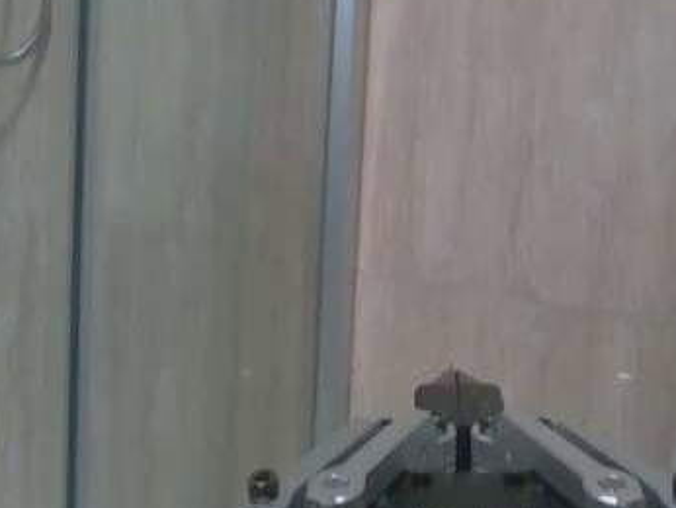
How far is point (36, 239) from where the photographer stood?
944mm

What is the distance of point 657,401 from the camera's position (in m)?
0.645

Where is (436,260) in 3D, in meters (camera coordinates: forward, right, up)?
(0.733, 0.116, -0.006)

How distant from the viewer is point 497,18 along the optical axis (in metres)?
0.685

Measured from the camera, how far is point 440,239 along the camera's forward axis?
28.71 inches

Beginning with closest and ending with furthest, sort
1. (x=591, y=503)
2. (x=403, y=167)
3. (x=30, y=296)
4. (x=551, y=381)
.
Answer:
(x=591, y=503)
(x=551, y=381)
(x=403, y=167)
(x=30, y=296)

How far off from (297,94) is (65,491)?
40.3cm

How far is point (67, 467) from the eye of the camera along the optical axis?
464mm

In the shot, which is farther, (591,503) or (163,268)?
(163,268)

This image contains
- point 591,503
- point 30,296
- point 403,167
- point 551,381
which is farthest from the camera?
point 30,296

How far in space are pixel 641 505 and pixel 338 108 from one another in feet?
2.122

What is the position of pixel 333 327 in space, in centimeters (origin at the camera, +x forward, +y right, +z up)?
(76.6, -0.3, -6.4)

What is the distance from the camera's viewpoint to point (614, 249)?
0.650m

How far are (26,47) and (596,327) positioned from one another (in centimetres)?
80.2

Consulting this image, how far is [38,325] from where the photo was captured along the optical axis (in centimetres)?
95.3

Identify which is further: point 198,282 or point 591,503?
point 198,282

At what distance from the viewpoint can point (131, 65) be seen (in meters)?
0.846

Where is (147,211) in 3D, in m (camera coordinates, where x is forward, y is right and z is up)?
(0.778, -0.216, 0.038)

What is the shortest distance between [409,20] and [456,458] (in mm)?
623

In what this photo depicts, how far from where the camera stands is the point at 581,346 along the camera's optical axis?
0.673 meters

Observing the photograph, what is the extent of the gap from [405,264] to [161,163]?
1.032 ft

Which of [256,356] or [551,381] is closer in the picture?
[551,381]

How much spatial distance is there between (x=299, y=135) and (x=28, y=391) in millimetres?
506
